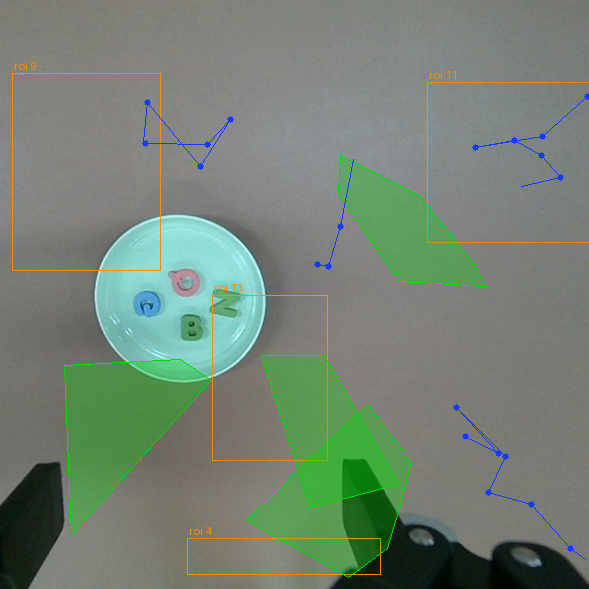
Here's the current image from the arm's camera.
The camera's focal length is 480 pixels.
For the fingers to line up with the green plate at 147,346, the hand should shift 3.6 inches to the left.
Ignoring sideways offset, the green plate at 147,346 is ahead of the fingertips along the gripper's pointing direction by 16.4 inches.
